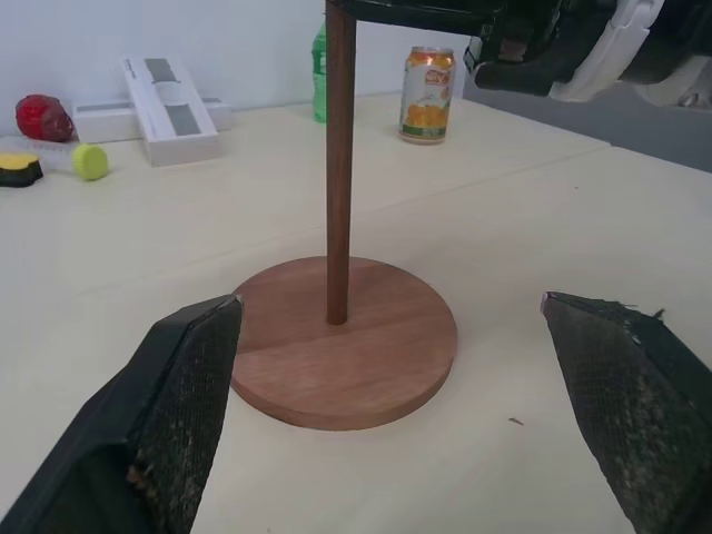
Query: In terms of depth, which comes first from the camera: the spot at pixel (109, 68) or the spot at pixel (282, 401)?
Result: spot at pixel (282, 401)
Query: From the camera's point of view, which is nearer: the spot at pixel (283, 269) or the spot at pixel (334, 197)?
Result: spot at pixel (334, 197)
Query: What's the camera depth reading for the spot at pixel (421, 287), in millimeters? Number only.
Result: 285
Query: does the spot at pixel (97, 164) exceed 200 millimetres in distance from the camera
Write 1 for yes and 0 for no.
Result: 1
